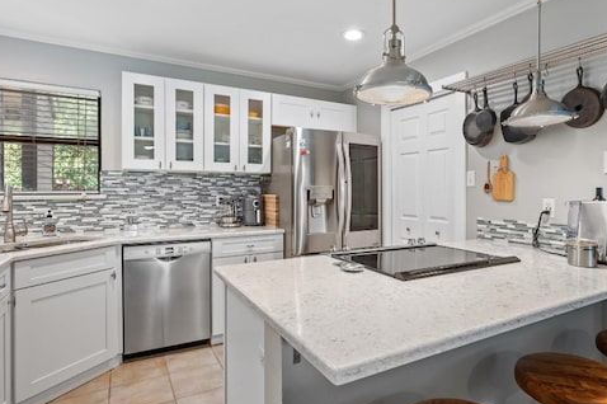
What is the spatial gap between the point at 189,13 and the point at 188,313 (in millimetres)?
2170

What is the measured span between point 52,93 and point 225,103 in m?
1.29

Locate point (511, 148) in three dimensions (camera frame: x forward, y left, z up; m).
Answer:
(2.26, -1.35, 0.35)

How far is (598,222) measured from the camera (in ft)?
5.41

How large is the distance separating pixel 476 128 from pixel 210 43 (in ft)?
7.07

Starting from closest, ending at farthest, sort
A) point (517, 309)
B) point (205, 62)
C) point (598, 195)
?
1. point (517, 309)
2. point (598, 195)
3. point (205, 62)

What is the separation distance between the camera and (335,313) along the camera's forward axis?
103 cm

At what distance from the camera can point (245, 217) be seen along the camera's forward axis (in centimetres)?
353

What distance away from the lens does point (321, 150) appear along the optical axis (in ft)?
10.6

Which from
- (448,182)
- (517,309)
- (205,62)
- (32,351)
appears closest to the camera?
(517,309)

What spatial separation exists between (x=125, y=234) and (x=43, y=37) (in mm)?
1592

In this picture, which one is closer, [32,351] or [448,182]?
[32,351]

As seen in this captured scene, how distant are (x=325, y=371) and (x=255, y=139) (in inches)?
116

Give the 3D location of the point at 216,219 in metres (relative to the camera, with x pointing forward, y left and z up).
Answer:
(3.60, 0.82, -0.16)

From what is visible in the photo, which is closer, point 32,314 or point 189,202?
point 32,314

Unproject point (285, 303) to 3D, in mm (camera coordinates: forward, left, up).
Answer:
(1126, 51, -305)

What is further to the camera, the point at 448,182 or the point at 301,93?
the point at 301,93

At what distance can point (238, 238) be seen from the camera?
3091 mm

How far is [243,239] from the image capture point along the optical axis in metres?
3.11

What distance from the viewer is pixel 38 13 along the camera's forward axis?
253cm

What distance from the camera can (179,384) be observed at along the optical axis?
2.48 meters

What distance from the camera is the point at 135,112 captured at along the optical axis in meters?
3.07

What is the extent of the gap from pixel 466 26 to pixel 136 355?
11.2 ft
